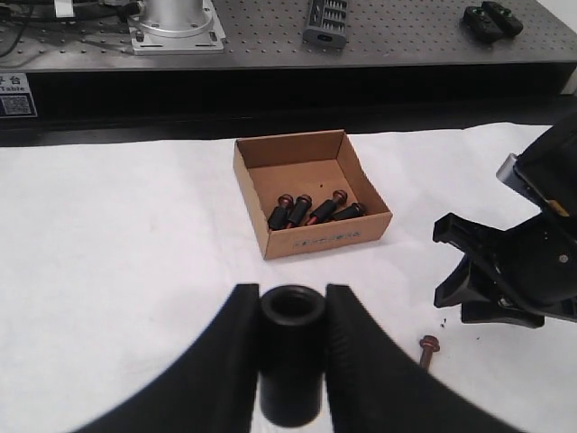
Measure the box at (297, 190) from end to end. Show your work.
Physical size ≈ 15.5 cm
Opposite edges: (245, 201), (366, 178)
Size in the image = √((366 - 245)² + (201 - 178)²) = 123 px
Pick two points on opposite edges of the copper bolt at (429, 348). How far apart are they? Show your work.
Physical size ≈ 2.9 cm
Opposite edges: (429, 336), (429, 365)
Size in the image = 365 - 336 = 29 px
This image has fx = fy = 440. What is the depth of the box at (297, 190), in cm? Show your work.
Depth = focal length · physical size / size in the image = 440 · 15.5 / 123 = 55.4 cm
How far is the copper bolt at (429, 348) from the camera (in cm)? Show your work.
Depth = focal length · physical size / size in the image = 440 · 2.9 / 29 = 44.0 cm
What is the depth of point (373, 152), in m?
0.66
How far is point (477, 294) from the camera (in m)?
0.33
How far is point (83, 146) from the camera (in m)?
0.56
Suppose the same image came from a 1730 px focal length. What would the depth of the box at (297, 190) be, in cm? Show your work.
Depth = focal length · physical size / size in the image = 1730 · 15.5 / 123 = 218.0 cm
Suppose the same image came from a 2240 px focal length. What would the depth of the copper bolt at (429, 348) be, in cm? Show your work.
Depth = focal length · physical size / size in the image = 2240 · 2.9 / 29 = 224.0 cm
